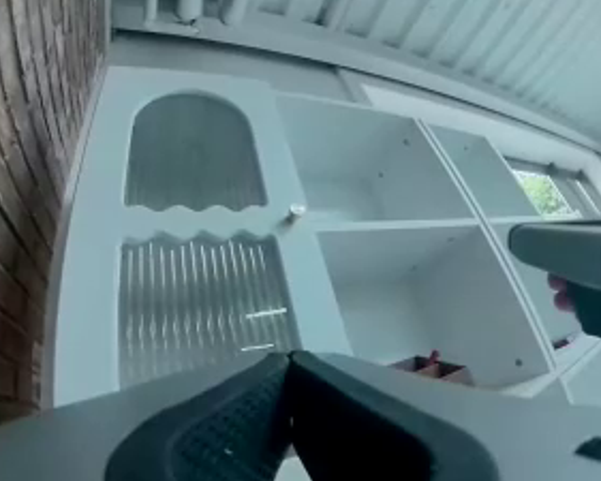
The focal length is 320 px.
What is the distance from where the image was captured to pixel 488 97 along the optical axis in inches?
73.88

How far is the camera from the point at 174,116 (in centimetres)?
46.5

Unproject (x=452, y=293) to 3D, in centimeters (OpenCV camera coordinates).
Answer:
(32.4, 11.9, 65.7)

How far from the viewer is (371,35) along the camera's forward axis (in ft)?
5.00

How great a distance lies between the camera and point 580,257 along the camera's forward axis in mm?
148

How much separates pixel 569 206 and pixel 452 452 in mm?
3738

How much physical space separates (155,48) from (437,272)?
1.26 m

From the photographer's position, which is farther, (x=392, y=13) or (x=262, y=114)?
(x=392, y=13)

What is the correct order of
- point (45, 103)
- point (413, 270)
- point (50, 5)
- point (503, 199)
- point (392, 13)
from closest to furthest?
point (50, 5), point (45, 103), point (413, 270), point (503, 199), point (392, 13)

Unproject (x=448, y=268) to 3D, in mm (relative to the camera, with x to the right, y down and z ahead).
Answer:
(317, 64, 664)

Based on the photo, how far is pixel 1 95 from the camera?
1.001ft

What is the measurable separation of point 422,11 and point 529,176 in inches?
77.86

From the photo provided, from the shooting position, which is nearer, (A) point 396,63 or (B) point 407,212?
(B) point 407,212

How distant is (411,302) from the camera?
0.73 metres

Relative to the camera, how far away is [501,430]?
0.207 feet

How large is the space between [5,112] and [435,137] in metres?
0.83

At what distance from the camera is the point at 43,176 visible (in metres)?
0.51

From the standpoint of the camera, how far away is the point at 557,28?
1.63 m

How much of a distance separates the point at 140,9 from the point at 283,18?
0.66m

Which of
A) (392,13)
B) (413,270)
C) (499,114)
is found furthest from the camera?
(499,114)

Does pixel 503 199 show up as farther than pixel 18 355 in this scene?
Yes

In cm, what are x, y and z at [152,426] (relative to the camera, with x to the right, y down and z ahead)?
(-3.5, 4.6, 6.9)

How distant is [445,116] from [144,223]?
6.496 ft
